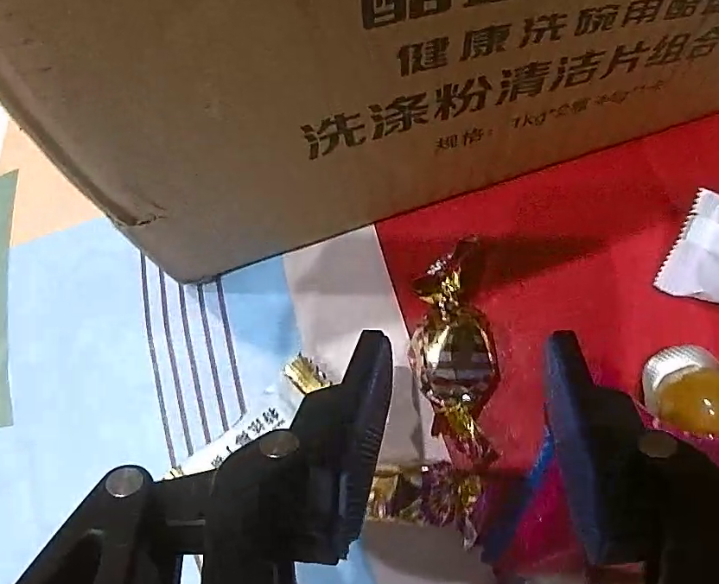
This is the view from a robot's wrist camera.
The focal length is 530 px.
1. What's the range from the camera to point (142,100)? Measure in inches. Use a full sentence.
Point (142,100) is at a depth of 3.3 in.
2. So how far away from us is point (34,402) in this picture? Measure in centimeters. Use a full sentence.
Point (34,402) is at a depth of 15.7 cm.
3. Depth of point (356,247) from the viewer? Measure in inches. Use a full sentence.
The depth of point (356,247) is 6.3 in.
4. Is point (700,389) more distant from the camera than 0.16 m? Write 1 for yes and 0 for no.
0
